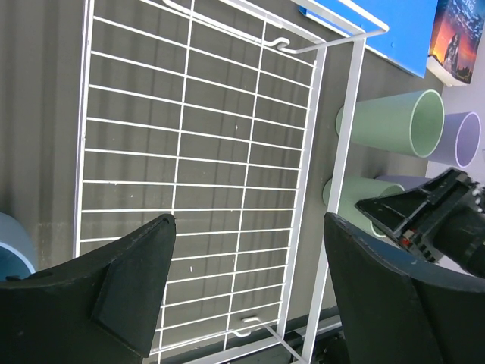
### sideways offset the dish rack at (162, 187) vs gripper
(Unit: millimetres)
left by 96 mm

### Work out how far the gripper fingertips are from the green cup at (403, 124). (Unit: millimetres)
308 mm

### Depth reading at the dish rack in millimetres?
332 mm

